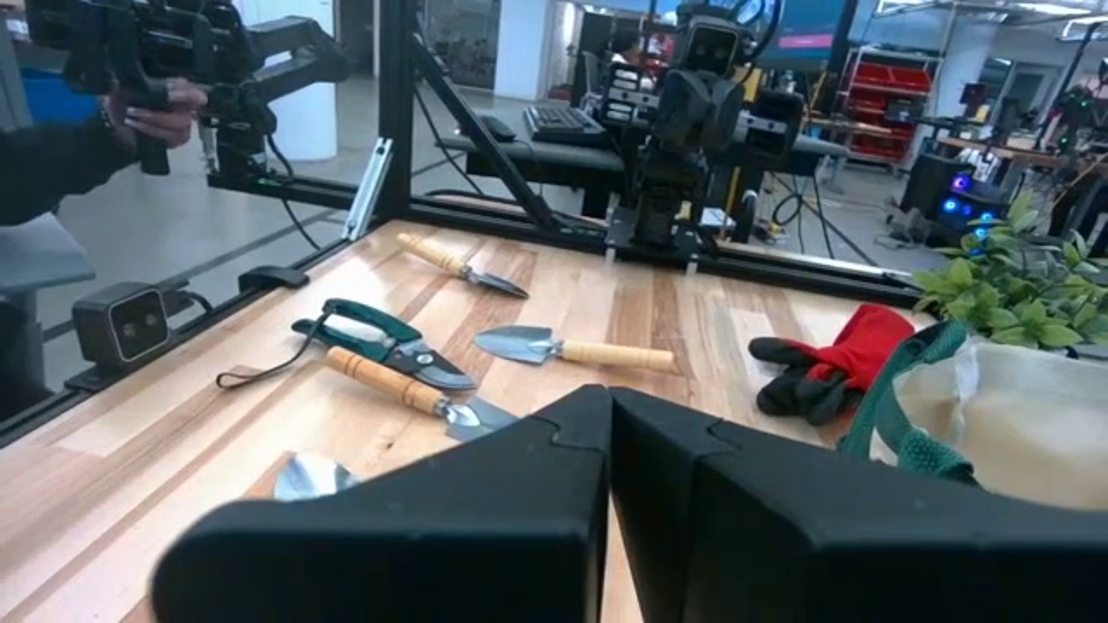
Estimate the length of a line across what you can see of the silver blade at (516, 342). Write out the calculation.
Actual size ≈ 6.9 cm
Edge pixels: (475, 339), (552, 346)
Size in the image = √((552 − 475)² + (346 − 339)²) = 77 px
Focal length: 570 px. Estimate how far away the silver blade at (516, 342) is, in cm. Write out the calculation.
Distance from the camera = focal length × actual size ÷ size in the image = 570 × 6.9 ÷ 77 = 51.1 cm
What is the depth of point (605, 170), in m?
1.07
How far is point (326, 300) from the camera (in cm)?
53.2
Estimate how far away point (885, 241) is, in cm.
445.0
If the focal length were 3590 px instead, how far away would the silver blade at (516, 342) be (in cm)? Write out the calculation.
Distance from the camera = focal length × actual size ÷ size in the image = 3590 × 6.9 ÷ 77 = 321.7 cm
